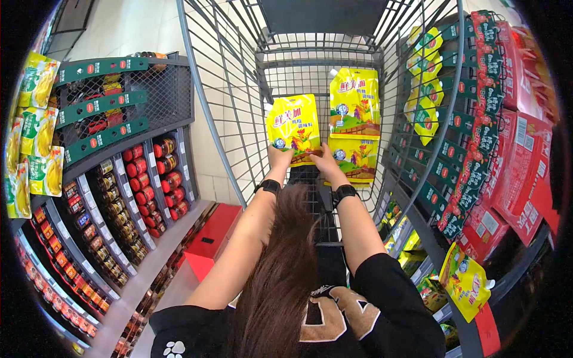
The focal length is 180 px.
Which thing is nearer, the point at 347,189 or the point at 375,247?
the point at 375,247

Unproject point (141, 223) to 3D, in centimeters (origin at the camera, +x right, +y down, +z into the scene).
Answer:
(-75.2, 29.0, 71.3)

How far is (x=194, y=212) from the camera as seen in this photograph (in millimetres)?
1185

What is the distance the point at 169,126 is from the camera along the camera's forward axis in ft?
2.871

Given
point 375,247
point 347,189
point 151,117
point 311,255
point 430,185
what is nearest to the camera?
point 311,255

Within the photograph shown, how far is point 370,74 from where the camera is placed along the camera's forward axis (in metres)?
0.497

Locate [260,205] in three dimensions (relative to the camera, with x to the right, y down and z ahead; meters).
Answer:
(-0.049, 0.073, 0.355)

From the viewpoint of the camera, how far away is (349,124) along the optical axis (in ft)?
1.736

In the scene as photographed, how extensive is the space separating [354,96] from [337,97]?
54 millimetres

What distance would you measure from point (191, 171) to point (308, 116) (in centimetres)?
97.1

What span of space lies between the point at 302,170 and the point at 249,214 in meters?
0.716

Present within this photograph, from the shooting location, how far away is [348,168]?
0.574 meters

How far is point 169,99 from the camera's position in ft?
2.695

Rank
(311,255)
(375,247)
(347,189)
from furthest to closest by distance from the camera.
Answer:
1. (347,189)
2. (375,247)
3. (311,255)

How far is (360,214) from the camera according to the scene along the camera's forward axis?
13.30 inches

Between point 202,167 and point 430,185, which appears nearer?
point 430,185

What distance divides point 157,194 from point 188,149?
0.378m

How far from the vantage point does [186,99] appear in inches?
38.06

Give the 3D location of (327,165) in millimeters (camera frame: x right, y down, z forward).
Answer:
(114, -8, 485)

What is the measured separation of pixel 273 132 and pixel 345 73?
0.308 meters

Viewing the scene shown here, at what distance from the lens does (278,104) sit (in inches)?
22.19

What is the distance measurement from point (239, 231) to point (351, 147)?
419 millimetres
